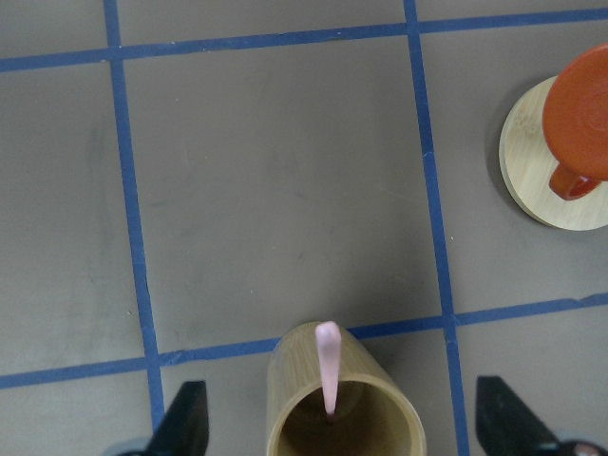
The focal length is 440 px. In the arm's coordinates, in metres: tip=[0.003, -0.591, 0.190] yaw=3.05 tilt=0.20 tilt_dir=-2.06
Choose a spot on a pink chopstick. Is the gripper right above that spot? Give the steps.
Pink chopstick: pixel (328, 365)
Where the gripper would land: (331, 373)
Gap right in the image ~ -0.004 m
Gap up in the image ~ 0.006 m
Image right, in the arm's axes = (cos(yaw), sin(yaw)) = (cos(3.05), sin(3.05)) = (-0.996, 0.091)
Image up, in the arm's axes = (-sin(yaw), cos(yaw)) = (-0.091, -0.996)
Move = gap right * image right + gap up * image up = -0.004 * (-0.996, 0.091) + 0.006 * (-0.091, -0.996) = (0.003, -0.006) m
Target = tip + move = (0.003, -0.591) + (0.003, -0.006) = (0.006, -0.597) m
Distance to move = sqrt(0.003**2 + (-0.006)**2) = 0.007 m
Lined up (within 0.02 m)? 0.007 < 0.02, so yes
